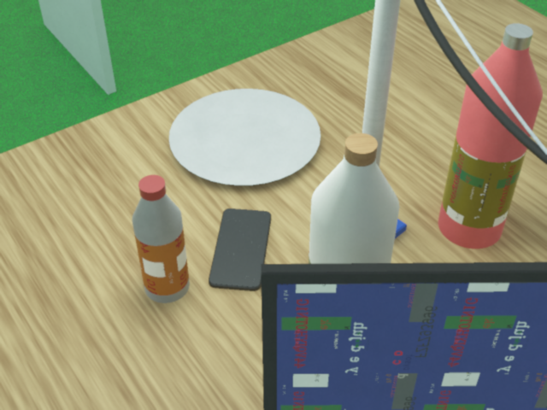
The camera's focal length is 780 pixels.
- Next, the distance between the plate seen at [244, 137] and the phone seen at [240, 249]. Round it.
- 9 inches
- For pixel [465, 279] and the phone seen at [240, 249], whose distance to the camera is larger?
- The phone seen at [240, 249]
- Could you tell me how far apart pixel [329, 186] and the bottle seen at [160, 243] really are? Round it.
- 10 inches
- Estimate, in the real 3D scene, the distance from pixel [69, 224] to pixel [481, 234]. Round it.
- 22 inches
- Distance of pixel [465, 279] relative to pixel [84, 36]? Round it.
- 93 inches
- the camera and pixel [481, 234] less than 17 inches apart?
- Nope
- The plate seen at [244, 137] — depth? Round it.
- 48 inches
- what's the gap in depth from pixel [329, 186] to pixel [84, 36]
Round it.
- 73 inches
